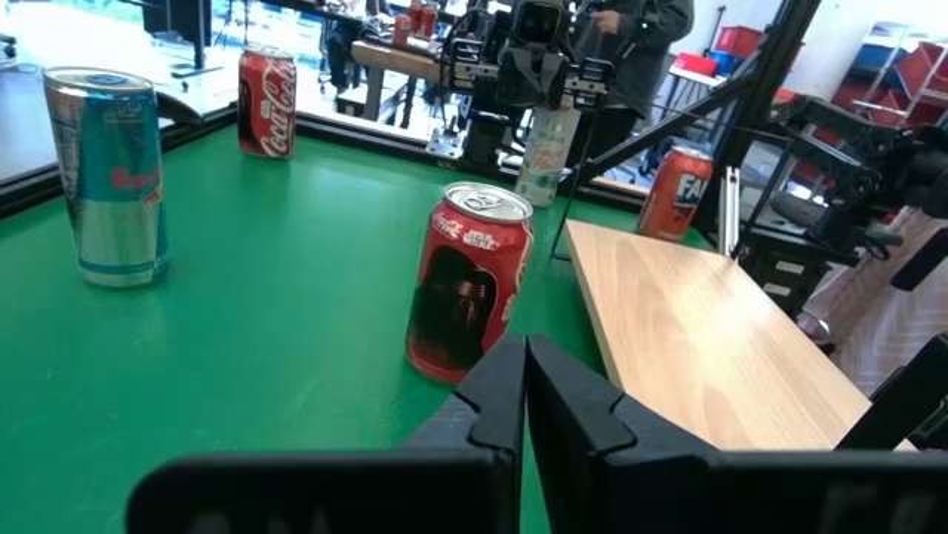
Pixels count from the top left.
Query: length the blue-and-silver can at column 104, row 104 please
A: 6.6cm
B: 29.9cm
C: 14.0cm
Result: C
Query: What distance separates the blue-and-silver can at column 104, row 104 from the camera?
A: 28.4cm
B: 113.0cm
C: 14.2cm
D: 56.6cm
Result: A
